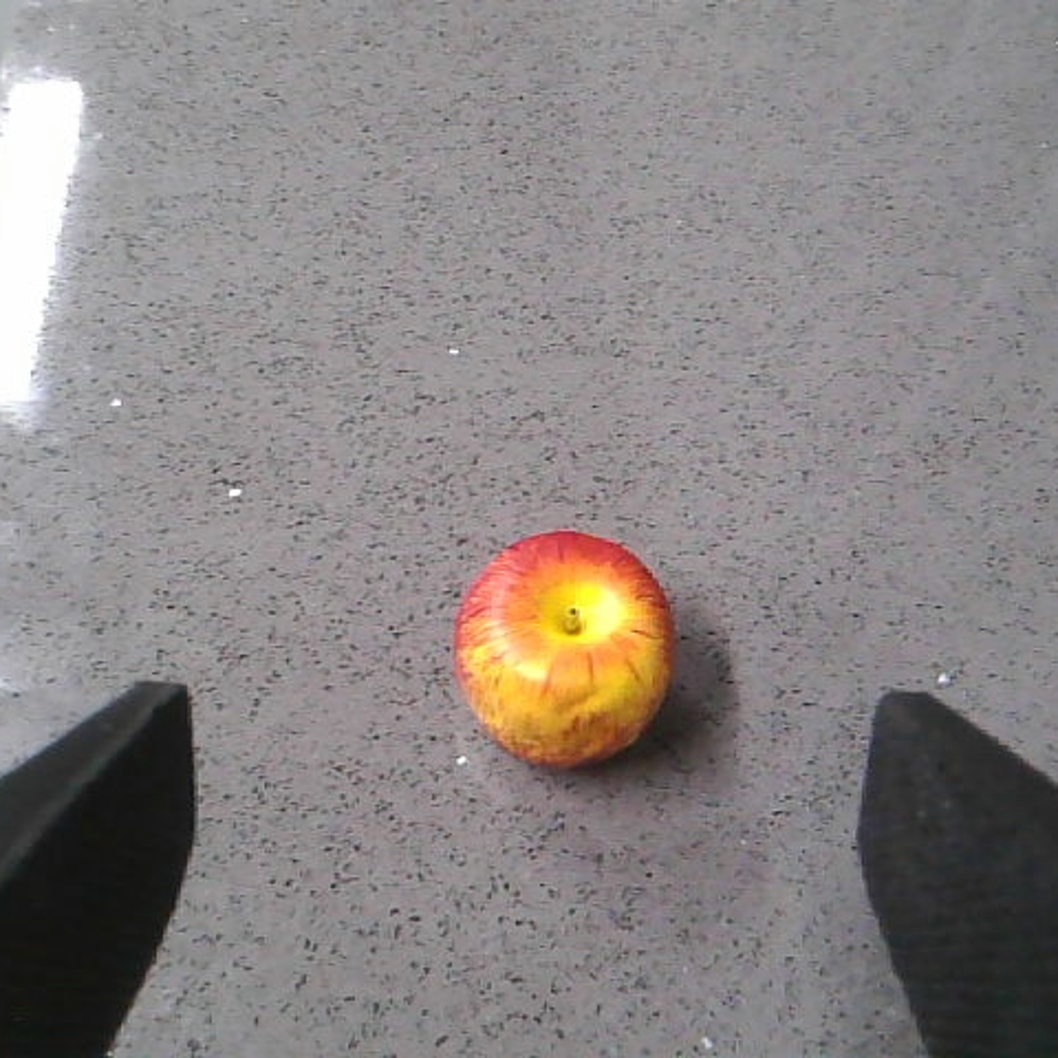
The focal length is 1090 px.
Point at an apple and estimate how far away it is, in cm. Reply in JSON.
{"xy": [567, 646], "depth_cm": 33.6}
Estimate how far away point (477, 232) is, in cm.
51.3
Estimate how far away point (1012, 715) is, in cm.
40.1
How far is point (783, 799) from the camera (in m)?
0.380
